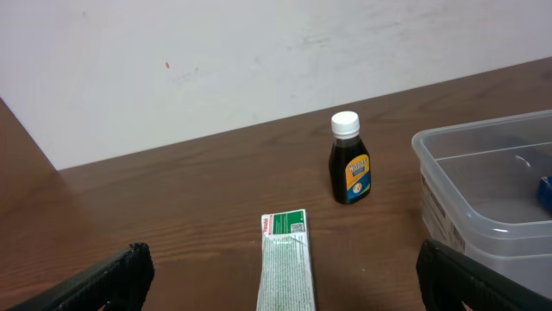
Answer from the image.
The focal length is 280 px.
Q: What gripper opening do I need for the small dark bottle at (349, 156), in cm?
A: 4.4
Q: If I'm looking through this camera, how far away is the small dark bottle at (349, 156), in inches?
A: 12.4
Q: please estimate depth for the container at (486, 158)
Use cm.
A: 27.8
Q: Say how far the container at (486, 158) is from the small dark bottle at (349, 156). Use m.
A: 0.133
